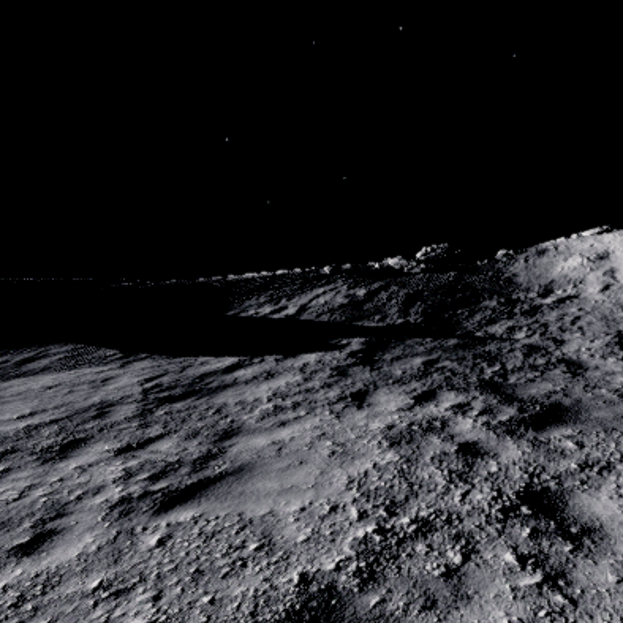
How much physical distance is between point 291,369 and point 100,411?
3.53 m

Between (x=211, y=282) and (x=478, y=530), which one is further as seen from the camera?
(x=211, y=282)

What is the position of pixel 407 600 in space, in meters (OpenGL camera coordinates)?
(0.58, -1.72, -3.07)

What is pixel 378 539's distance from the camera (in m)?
3.79

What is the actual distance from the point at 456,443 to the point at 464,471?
79 centimetres

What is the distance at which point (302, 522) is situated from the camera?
4.19 metres

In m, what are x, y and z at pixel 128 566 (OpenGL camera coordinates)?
(-1.32, -1.85, -3.82)

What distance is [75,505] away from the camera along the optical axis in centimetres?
504

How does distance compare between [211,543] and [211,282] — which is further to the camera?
[211,282]

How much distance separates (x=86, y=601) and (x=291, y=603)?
1388 millimetres

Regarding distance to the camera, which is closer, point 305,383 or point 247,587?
point 247,587

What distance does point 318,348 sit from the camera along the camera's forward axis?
11.9 metres

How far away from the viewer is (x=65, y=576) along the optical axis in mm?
3794

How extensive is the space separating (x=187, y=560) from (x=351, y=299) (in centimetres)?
1350

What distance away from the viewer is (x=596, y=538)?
3.47 meters

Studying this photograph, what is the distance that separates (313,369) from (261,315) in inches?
264

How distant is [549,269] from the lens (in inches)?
687

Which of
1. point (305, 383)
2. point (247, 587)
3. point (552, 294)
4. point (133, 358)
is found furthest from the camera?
point (552, 294)

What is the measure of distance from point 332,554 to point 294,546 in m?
0.32

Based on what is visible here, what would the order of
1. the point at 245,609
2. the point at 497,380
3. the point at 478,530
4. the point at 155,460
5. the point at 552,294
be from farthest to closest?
1. the point at 552,294
2. the point at 497,380
3. the point at 155,460
4. the point at 478,530
5. the point at 245,609

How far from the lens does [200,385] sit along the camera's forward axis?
9773 millimetres

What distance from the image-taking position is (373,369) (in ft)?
31.3

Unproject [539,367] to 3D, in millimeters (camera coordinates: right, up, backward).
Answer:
(4087, -998, -8898)
